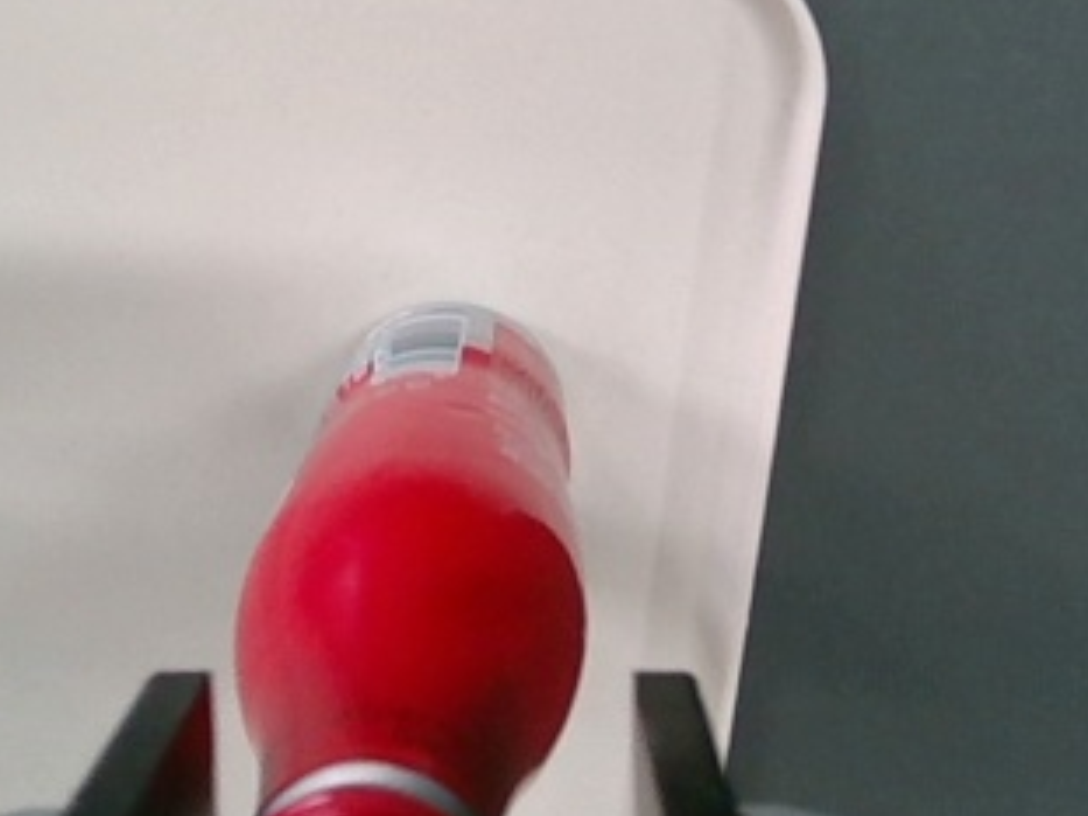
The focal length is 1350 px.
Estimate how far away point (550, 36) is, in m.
0.29
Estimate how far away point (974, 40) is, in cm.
29.1
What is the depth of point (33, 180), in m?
0.29
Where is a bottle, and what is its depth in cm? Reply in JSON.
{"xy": [411, 621], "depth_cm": 15.3}
